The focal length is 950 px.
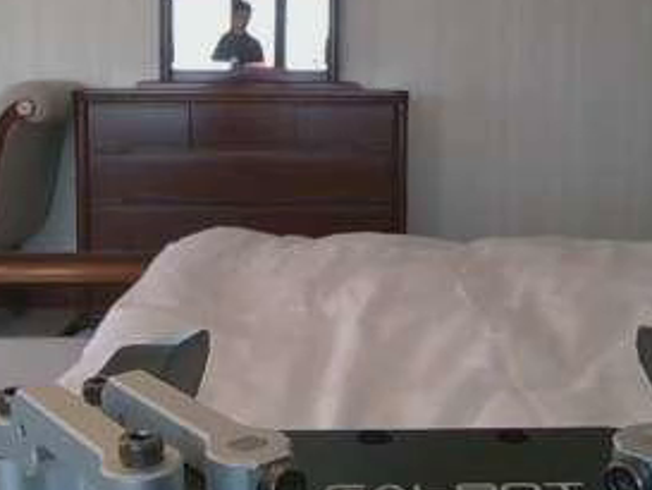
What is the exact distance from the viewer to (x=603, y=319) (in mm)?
1230

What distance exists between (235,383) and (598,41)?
3.168 metres

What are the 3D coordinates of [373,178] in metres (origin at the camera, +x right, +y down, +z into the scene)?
(0.173, -0.242, 3.326)

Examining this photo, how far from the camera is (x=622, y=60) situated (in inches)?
147.96

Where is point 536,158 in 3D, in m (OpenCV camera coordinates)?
(0.868, -0.357, 3.824)

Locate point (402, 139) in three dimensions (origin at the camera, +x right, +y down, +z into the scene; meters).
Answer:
(0.274, -0.376, 3.307)

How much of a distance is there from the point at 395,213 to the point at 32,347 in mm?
1821

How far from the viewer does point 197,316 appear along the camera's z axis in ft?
4.043

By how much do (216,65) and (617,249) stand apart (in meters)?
2.322

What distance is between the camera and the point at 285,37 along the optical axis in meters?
3.707

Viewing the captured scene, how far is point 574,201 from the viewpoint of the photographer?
3.857 meters

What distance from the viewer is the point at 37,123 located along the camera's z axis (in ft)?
10.045

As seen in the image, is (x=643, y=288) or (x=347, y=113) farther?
(x=347, y=113)

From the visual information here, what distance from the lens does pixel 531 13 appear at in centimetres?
371.9

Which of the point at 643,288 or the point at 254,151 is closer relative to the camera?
the point at 643,288

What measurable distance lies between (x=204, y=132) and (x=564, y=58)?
4.986ft

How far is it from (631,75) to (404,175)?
1159mm

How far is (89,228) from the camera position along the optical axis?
3337 mm

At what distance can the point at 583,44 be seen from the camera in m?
3.744

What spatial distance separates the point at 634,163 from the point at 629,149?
6.3 cm
